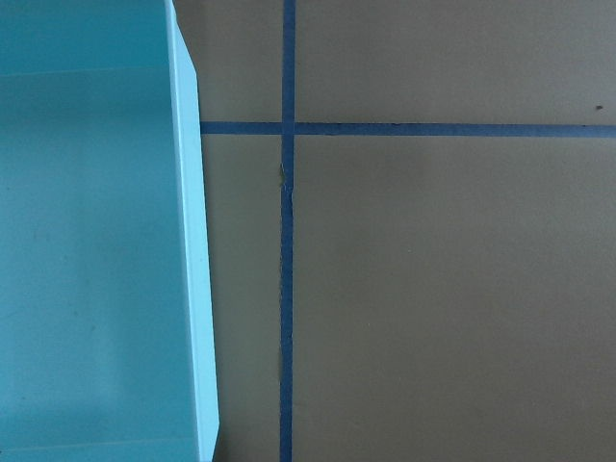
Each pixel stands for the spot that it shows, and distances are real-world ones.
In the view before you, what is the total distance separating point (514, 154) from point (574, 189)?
0.059 meters

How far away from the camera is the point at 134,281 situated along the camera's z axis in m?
0.364

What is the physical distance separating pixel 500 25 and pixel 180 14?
269mm

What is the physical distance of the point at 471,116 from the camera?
1.229 feet

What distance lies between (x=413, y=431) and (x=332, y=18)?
0.352 m

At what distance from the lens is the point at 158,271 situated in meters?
0.365

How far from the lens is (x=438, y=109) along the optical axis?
1.227 feet

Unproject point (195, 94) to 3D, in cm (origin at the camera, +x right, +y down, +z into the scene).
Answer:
(-8.9, -10.6, 34.9)

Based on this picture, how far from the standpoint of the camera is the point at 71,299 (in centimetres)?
36.3

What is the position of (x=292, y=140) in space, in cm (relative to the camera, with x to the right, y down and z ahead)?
(-1.4, -7.5, 37.1)

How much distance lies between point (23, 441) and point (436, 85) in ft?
1.476

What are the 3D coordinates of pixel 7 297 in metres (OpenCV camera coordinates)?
(-0.246, 0.056, 0.361)

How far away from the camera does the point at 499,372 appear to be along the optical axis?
37.5 centimetres

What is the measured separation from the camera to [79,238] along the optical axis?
0.363 meters

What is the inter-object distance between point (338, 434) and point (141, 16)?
0.349 m

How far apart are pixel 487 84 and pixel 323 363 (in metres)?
0.272

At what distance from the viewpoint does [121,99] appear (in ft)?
1.197

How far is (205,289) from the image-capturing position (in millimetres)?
334
